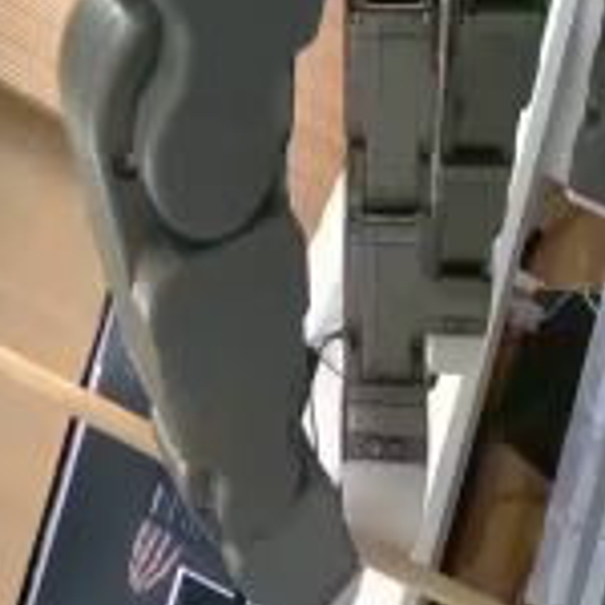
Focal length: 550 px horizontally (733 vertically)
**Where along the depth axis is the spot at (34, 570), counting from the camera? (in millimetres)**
874

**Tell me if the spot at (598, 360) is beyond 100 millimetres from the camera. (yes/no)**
Yes.

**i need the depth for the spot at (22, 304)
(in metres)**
2.710

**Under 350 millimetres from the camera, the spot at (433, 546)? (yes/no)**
No.

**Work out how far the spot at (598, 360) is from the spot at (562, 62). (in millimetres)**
435

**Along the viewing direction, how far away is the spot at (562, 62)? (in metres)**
0.563

